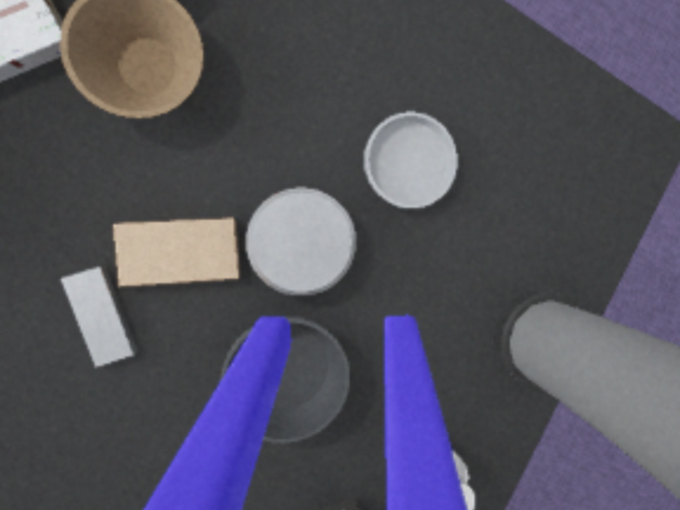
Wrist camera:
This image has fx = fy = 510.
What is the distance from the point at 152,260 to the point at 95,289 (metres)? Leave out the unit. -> 0.05
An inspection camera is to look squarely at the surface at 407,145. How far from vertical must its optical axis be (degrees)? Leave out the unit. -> 0
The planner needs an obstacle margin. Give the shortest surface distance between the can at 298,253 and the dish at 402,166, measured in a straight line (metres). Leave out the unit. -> 0.03
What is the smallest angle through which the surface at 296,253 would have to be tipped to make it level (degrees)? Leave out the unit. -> 0
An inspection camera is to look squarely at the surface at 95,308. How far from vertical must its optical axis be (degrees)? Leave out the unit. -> 0
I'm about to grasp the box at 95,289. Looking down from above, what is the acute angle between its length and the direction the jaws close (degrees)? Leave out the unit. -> 74
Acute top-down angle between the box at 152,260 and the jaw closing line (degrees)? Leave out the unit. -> 2
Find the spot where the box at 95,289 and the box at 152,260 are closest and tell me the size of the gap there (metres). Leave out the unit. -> 0.01
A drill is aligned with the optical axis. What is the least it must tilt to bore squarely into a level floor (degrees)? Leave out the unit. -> 8
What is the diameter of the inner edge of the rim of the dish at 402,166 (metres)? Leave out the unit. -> 0.07
